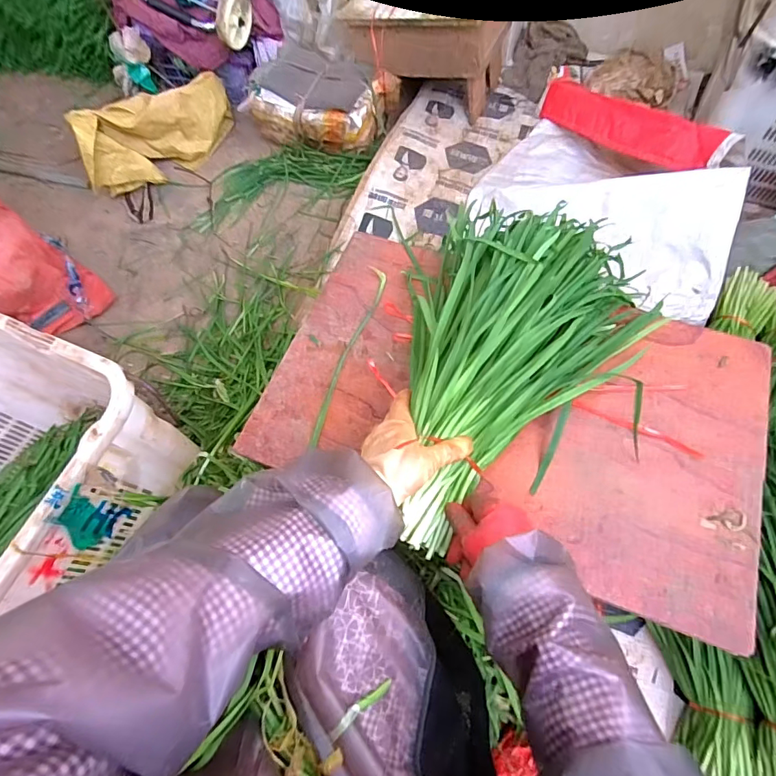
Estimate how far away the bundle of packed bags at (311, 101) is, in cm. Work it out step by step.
Edges: (244, 103), (376, 102)
Physical span ≈ 38.4 cm
Apparent span = sqrt((376 - 244)^2 + (103 - 102)^2) = 132 px
Focal length ≈ 460 px
Distance = focal length * physical span / apparent span = 460 * 38.4 / 132 = 133.8 cm
